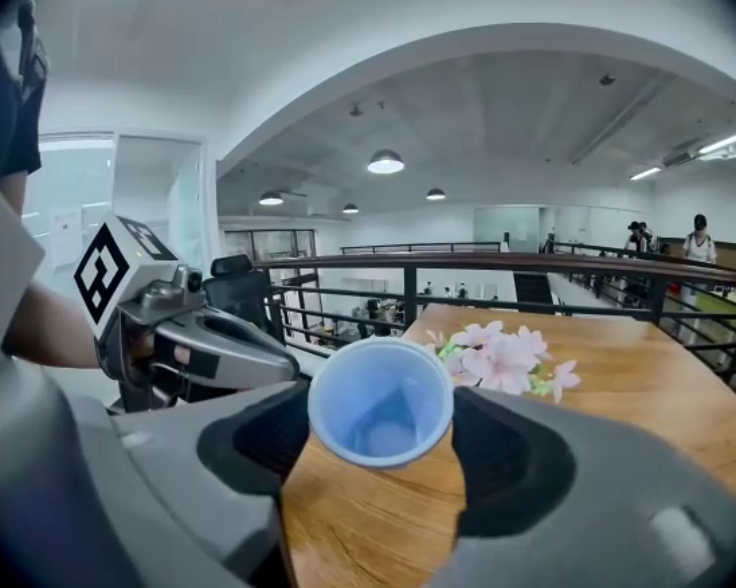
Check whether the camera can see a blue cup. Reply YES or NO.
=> YES.
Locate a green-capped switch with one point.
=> There isn't a green-capped switch in this view.
